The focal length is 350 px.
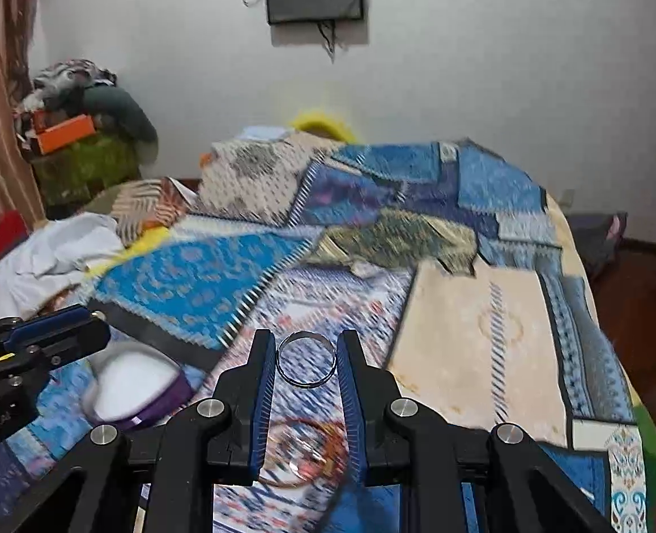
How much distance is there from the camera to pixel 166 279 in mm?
413

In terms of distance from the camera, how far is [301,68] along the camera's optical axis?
134.8 cm

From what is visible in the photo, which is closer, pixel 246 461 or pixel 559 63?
pixel 246 461

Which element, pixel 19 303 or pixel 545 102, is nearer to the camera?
pixel 19 303

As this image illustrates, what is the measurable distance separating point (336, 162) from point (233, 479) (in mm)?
759

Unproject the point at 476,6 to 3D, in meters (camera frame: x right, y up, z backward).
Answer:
(0.637, 1.050, -1.048)

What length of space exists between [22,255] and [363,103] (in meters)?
1.401

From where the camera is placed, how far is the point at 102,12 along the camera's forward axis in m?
1.213

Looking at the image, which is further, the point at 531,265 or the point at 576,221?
the point at 576,221

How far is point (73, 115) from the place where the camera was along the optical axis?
1.195 metres

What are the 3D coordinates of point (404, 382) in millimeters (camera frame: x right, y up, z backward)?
(62, -92, -264)

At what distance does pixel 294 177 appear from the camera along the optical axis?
0.711 meters

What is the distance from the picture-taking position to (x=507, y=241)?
56.0cm

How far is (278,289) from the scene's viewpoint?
40.4 centimetres

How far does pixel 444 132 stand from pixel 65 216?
6.298 feet

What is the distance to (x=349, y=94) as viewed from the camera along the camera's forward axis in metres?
1.390

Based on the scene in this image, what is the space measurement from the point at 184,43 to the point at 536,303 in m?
1.727
